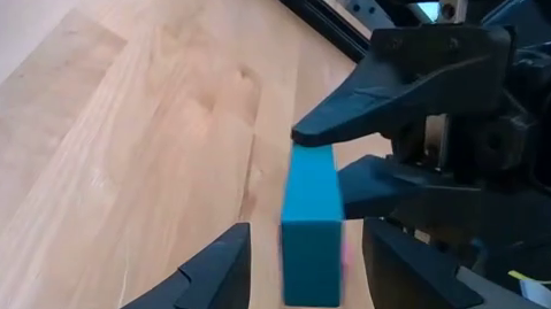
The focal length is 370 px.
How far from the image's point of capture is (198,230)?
0.270m

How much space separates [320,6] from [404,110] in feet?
1.725

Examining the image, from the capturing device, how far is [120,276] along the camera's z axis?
217 mm

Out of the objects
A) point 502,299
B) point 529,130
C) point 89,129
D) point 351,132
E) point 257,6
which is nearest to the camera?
point 502,299

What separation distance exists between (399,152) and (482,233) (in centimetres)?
5.3

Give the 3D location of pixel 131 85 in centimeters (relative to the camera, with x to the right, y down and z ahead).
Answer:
(-11.8, -5.6, 30.5)

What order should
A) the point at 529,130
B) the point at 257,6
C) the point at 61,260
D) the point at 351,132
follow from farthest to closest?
the point at 257,6, the point at 61,260, the point at 529,130, the point at 351,132

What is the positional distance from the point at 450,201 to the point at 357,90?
2.41 inches

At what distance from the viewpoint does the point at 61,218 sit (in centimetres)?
21.4

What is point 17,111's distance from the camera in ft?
0.762

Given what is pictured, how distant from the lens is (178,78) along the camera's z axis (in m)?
0.347

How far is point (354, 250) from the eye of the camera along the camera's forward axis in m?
0.375

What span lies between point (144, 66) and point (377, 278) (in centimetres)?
29.6

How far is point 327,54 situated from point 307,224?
54.6 centimetres

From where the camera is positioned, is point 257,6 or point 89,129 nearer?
point 89,129

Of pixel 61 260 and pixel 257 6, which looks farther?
pixel 257 6

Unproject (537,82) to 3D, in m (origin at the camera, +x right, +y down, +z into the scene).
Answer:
(0.105, -0.029, 0.153)

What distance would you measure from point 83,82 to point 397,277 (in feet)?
0.895

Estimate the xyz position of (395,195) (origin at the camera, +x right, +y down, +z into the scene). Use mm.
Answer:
(47, 17, 148)

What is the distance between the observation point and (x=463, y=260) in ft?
0.552

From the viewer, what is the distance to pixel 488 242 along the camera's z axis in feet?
0.566

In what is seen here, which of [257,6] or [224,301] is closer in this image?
[224,301]

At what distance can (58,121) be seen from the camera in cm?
24.7
